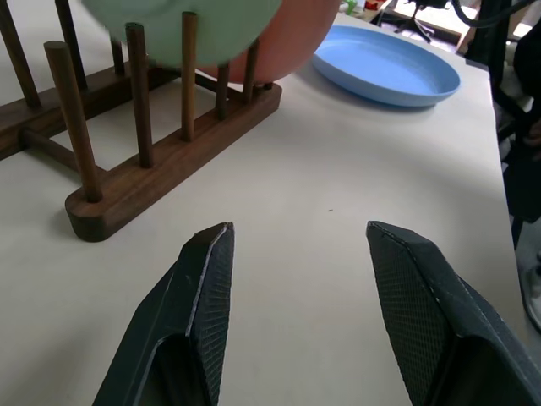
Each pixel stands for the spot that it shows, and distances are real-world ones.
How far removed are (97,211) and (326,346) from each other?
0.14 metres

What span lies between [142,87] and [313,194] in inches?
5.15

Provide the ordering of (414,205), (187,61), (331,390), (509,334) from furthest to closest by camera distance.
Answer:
(414,205) → (187,61) → (331,390) → (509,334)

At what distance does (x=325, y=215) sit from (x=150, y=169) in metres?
0.12

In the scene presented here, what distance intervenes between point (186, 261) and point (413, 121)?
0.35m

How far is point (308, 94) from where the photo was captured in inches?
14.04

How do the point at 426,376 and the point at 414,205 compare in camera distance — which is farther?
the point at 414,205

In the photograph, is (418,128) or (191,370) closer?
(191,370)

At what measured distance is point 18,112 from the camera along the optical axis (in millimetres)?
224

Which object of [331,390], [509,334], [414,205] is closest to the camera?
[509,334]

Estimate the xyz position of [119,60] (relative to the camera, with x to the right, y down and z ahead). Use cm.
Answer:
(-12.7, -12.1, 27.7)

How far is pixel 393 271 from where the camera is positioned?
0.277 feet

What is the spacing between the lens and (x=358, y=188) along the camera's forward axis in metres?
0.26

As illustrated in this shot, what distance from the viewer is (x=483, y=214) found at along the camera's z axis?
0.865 ft

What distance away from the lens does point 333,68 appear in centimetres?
36.5

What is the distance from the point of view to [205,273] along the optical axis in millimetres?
71

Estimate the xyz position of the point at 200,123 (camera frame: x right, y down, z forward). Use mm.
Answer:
(-53, -62, 253)

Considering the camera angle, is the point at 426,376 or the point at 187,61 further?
the point at 187,61

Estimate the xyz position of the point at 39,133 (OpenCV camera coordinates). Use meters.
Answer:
(-0.161, -0.049, 0.228)

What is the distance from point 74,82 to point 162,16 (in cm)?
8.2

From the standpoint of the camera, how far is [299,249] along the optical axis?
202 mm

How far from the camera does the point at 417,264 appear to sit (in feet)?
0.24

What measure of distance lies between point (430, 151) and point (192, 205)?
0.23 metres
